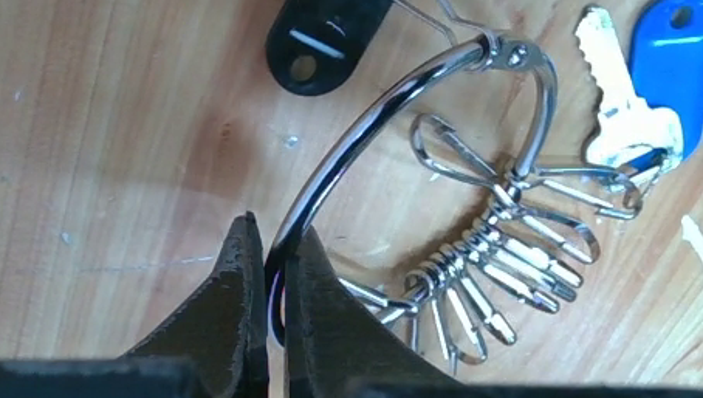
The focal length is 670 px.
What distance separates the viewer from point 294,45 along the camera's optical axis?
0.143 metres

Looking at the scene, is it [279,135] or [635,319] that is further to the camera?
[635,319]

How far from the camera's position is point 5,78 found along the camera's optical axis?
0.423 ft

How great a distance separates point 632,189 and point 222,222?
11.6cm

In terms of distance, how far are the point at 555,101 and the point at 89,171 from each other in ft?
0.379

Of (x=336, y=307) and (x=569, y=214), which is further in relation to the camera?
(x=569, y=214)

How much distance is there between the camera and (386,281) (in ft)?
0.608

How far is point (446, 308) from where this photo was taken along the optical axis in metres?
0.195

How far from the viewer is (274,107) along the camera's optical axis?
0.496 ft

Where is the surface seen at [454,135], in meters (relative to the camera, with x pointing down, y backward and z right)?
(-0.016, -0.170, 0.025)

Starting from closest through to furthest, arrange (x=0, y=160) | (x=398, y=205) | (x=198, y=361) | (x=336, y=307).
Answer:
(x=198, y=361)
(x=336, y=307)
(x=0, y=160)
(x=398, y=205)

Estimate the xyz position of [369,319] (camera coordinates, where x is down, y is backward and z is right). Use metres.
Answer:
(0.017, -0.095, 0.002)

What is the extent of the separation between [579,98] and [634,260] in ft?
0.206

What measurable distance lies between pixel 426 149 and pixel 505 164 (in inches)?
0.94

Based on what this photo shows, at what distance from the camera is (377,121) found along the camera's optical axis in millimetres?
158

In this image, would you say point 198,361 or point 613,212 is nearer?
point 198,361

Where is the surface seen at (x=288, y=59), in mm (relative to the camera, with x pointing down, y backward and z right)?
(-31, -145, -14)

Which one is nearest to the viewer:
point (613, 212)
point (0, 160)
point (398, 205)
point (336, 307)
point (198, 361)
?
point (198, 361)

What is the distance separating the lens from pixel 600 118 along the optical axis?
0.595 ft

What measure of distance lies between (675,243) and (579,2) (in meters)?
0.091

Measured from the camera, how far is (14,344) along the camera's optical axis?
158 millimetres

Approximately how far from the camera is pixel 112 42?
5.21 inches
